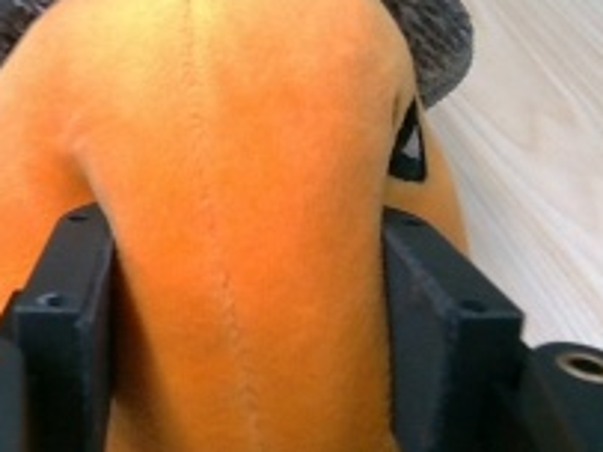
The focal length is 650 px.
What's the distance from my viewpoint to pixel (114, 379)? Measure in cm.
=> 8.6 cm.
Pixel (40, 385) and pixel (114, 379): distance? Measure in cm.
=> 1.8 cm.
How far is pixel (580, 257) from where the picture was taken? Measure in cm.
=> 23.1 cm.
